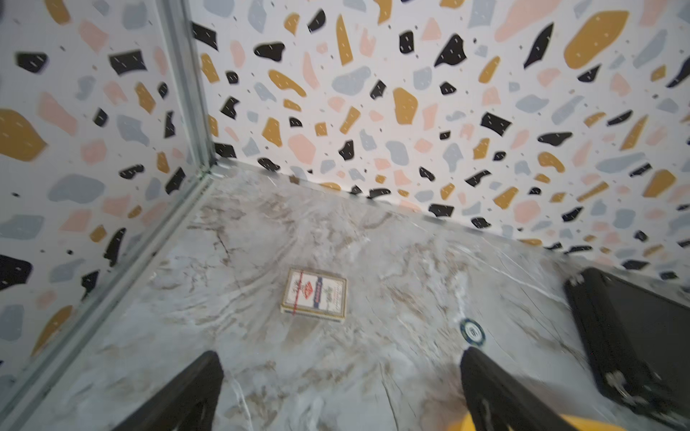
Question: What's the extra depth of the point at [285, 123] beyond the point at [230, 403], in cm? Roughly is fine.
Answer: 20

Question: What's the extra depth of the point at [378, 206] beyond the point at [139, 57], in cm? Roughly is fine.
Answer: 19

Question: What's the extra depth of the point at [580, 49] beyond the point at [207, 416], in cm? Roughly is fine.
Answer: 25

